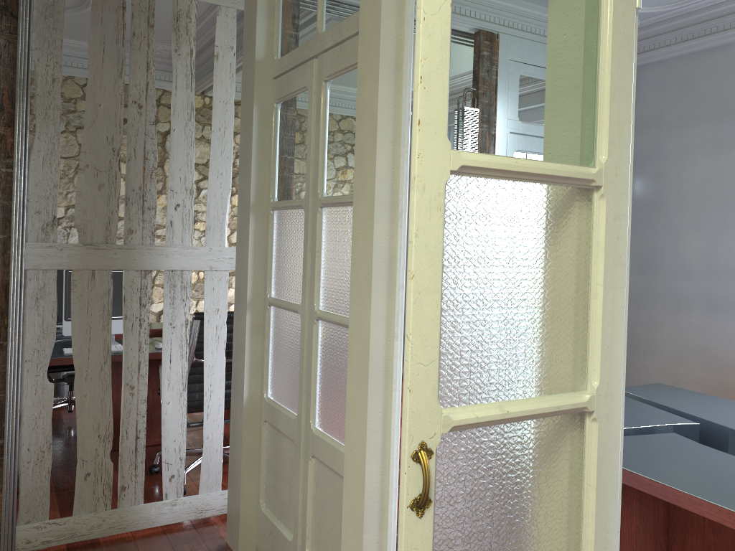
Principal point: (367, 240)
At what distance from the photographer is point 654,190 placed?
446 centimetres

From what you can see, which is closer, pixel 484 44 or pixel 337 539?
pixel 484 44

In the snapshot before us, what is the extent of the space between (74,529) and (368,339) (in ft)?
6.45

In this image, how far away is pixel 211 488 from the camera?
127 inches

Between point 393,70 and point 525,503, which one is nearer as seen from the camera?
point 525,503

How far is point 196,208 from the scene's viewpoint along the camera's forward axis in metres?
6.04

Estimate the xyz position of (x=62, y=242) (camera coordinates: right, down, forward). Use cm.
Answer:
(-262, 2, 547)

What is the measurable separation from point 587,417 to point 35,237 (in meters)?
2.50

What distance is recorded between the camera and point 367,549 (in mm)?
1918

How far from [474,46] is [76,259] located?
7.88 feet

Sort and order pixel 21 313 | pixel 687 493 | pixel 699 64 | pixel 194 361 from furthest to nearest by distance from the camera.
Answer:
pixel 699 64 > pixel 194 361 > pixel 21 313 > pixel 687 493

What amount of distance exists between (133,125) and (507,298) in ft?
7.94

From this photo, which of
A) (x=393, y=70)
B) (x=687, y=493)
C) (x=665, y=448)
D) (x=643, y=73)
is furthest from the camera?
(x=643, y=73)

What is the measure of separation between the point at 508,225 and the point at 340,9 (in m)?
1.53

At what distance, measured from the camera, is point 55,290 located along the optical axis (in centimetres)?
286

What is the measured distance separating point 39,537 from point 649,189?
4.20 m

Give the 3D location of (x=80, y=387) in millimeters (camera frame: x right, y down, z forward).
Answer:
(-1319, 677, 2924)

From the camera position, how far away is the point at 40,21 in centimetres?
282

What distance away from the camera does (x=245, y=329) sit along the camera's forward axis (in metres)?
2.88

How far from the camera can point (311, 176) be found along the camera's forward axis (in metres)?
2.51

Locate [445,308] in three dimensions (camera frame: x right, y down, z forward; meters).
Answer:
(0.13, 0.11, 1.06)

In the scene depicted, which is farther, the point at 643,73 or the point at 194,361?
the point at 643,73

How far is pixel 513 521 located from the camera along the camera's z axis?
114 cm
